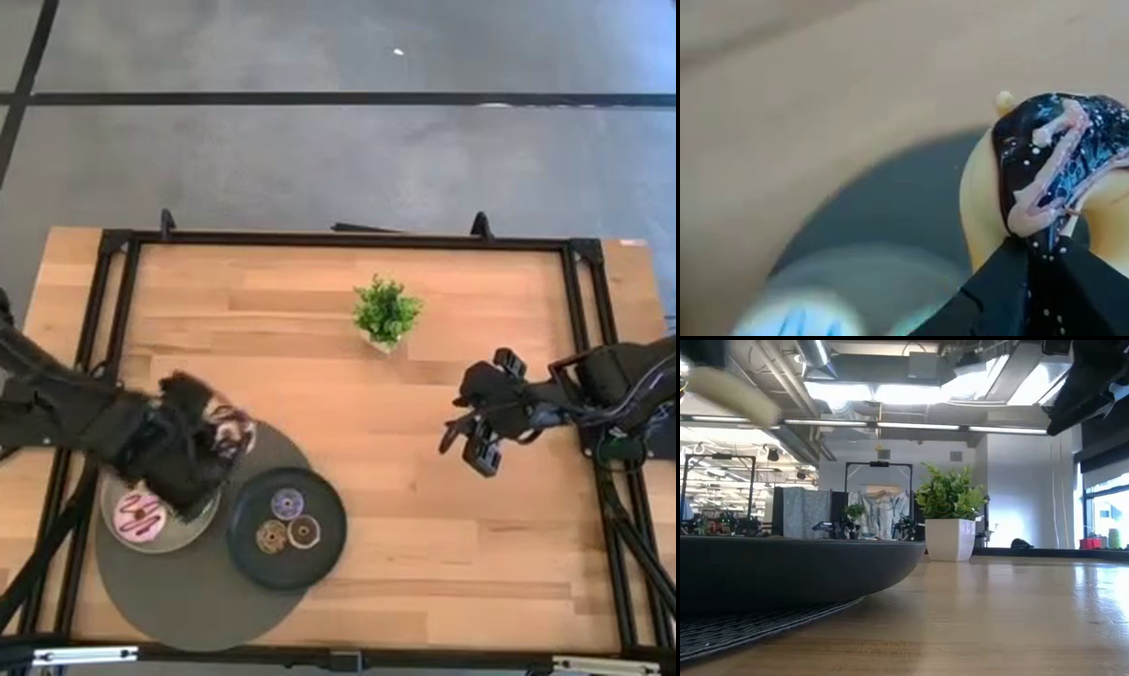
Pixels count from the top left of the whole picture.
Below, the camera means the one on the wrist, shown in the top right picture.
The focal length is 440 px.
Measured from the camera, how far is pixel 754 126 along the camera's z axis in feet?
1.04

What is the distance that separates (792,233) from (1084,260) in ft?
0.81

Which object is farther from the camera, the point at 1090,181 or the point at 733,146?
the point at 733,146

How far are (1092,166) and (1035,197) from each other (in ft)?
0.05

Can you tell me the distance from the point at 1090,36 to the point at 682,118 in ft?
0.97

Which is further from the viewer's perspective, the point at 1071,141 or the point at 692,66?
the point at 692,66

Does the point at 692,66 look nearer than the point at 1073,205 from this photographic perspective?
No

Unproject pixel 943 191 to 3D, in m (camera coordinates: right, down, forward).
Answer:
(0.027, 0.016, 0.295)

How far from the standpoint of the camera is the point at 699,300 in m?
0.30

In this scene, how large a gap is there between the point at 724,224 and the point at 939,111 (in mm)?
161

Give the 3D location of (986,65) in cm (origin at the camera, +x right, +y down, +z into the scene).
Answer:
(6.0, -7.5, 31.3)

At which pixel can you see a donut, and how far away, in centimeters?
[1088,187], 9.5 centimeters

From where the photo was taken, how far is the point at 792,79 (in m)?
0.32

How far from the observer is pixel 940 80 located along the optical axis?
313 millimetres

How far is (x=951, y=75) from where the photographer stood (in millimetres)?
313

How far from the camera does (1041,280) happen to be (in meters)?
0.09

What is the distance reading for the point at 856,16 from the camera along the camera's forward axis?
0.33m

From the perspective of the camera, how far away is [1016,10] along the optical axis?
318 mm
